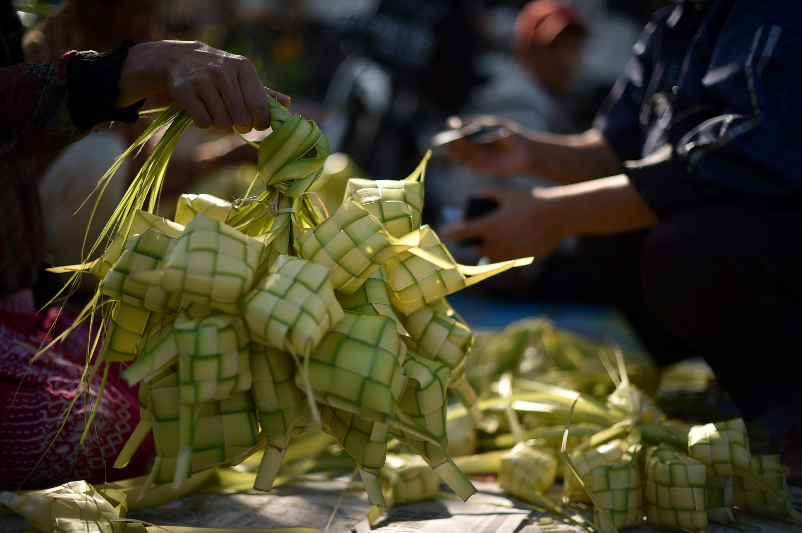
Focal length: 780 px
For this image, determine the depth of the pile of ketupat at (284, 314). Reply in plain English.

In camera coordinates, the pile of ketupat at (284, 314) has a depth of 668 millimeters.

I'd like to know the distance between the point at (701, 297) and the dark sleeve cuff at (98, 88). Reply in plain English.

Taking depth into account, the point at (701, 297) and the dark sleeve cuff at (98, 88) are 754 millimeters apart.

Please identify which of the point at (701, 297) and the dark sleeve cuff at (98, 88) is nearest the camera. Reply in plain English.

Of the two, the point at (701, 297) and the dark sleeve cuff at (98, 88), the one nearest the camera is the dark sleeve cuff at (98, 88).

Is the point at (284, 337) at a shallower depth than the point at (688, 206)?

Yep

